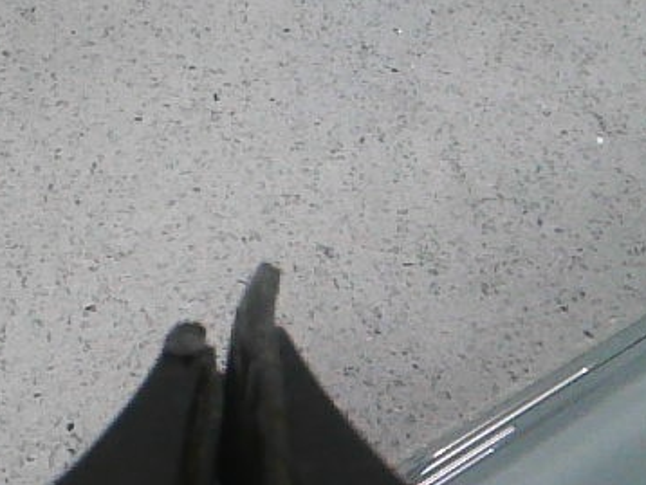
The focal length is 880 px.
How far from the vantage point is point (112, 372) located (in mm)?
303

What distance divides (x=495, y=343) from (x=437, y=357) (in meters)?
0.02

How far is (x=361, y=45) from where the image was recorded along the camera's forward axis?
379 mm

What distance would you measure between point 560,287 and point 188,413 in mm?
263

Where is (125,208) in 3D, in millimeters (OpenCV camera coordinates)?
(-75, -13, 331)

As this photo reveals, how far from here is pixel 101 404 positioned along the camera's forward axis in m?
0.30

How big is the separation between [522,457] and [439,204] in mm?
96

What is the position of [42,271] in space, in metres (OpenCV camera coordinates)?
(-0.102, 0.011, 0.315)

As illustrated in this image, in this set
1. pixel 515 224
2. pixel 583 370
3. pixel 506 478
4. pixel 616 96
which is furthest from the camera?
pixel 616 96

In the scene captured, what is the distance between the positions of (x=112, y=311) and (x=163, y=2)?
14.5 cm

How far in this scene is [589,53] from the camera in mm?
390

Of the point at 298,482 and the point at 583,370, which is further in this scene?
the point at 583,370

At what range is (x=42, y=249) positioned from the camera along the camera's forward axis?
319 mm

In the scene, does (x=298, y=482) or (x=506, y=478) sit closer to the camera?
(x=298, y=482)

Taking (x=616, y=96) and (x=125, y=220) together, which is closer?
(x=125, y=220)

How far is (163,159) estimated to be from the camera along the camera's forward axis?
0.34 m

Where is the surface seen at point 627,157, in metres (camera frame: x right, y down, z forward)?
(0.120, -0.034, 0.367)

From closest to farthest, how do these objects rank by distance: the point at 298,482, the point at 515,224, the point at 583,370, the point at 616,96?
the point at 298,482 < the point at 583,370 < the point at 515,224 < the point at 616,96

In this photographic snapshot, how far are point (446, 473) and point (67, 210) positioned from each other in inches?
6.45

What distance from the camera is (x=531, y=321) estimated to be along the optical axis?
330mm

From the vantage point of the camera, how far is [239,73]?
36.5 centimetres

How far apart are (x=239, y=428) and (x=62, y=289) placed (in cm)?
22.6

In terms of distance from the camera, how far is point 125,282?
1.042 ft
